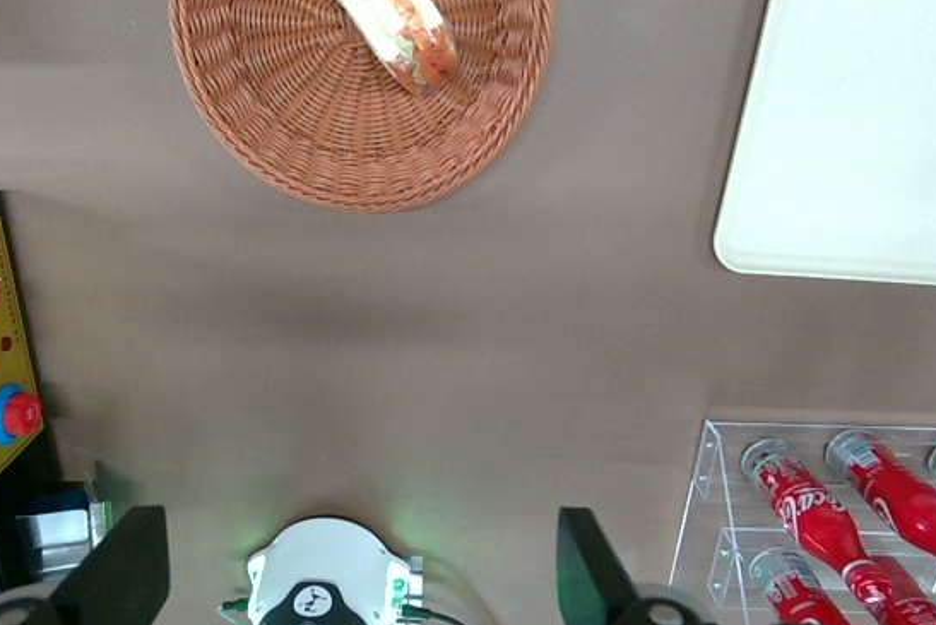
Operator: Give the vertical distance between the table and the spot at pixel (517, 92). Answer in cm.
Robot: 4.8 cm
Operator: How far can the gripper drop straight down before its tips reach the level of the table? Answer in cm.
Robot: 46.9 cm
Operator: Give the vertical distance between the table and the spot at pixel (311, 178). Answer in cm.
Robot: 4.1 cm
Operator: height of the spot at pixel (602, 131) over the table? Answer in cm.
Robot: 0.0 cm
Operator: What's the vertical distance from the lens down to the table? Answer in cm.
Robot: 60.0 cm
